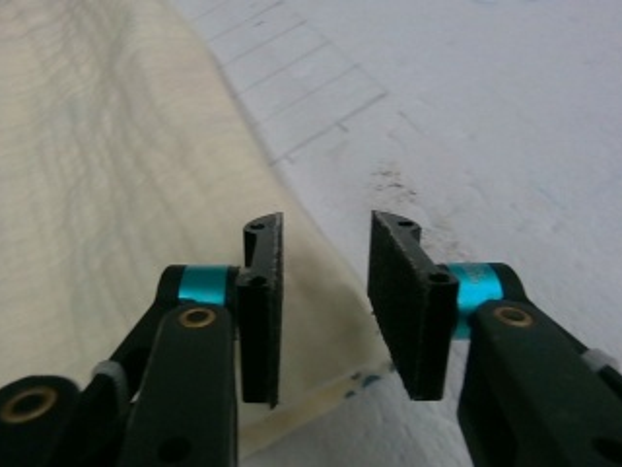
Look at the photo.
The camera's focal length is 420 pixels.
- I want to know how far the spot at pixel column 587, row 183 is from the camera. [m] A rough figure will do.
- 0.14 m
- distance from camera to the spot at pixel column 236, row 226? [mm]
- 131 mm
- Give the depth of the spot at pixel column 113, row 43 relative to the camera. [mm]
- 193 mm
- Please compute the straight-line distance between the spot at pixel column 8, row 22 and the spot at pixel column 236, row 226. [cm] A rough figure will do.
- 20 cm
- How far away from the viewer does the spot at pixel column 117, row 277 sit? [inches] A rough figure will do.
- 5 in
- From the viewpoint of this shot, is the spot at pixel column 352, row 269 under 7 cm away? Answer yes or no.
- No
